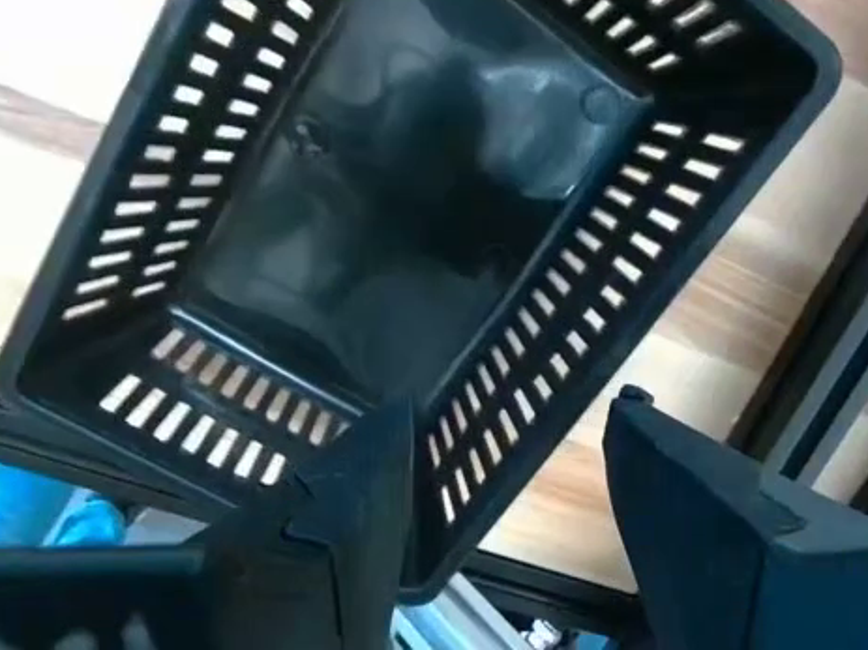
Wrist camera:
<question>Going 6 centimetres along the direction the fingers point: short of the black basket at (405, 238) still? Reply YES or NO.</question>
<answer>YES.</answer>
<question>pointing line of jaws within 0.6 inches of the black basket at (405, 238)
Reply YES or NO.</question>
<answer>NO.</answer>
